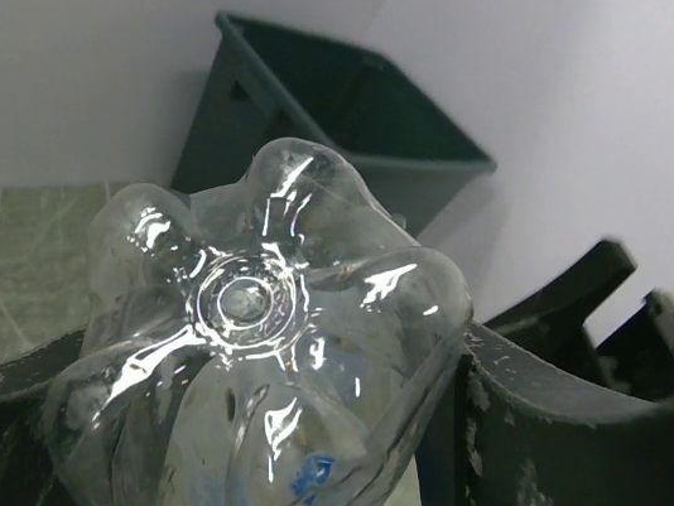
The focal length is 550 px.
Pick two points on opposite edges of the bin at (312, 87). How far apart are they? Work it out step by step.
Real size ≈ 35.6 cm
Edge pixels: (201, 101), (488, 173)
Apparent size = √((488 − 201)² + (173 − 101)²) = 296 px
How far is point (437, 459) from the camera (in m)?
0.096
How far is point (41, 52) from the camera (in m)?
0.632
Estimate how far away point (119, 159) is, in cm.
81.8
